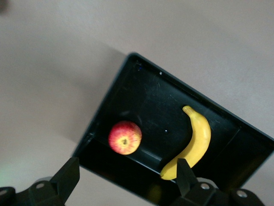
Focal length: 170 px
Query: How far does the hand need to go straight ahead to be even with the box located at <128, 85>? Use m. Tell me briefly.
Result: About 0.23 metres.
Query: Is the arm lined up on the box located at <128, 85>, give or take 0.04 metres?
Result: No.
